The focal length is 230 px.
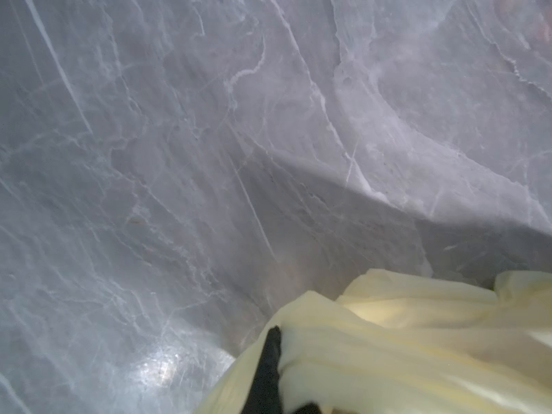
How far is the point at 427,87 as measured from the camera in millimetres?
165

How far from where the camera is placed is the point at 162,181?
138mm

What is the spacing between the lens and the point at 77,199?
13.2 centimetres

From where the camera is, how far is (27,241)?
12.7 centimetres

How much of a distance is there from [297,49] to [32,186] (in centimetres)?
17.1

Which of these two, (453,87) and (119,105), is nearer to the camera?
(119,105)

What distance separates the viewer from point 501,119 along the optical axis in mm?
172

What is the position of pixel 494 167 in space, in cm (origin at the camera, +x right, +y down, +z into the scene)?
(16.5, -2.7, 16.9)

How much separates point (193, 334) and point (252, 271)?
1.84 inches

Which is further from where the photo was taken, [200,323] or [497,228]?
[497,228]

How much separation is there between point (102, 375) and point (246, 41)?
0.660 feet

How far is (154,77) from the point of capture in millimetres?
141

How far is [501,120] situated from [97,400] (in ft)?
1.037

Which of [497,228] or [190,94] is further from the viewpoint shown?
[497,228]

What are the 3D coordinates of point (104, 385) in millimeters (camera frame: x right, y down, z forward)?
(-93, 91, 128)

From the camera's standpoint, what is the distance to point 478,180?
0.545 feet

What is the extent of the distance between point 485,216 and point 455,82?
0.313 feet

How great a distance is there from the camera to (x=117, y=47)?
0.139m

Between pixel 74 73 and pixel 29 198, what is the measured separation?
70 millimetres

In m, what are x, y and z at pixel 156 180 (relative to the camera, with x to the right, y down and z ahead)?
(-0.069, -0.014, 0.138)

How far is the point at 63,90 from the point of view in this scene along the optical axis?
0.439 feet
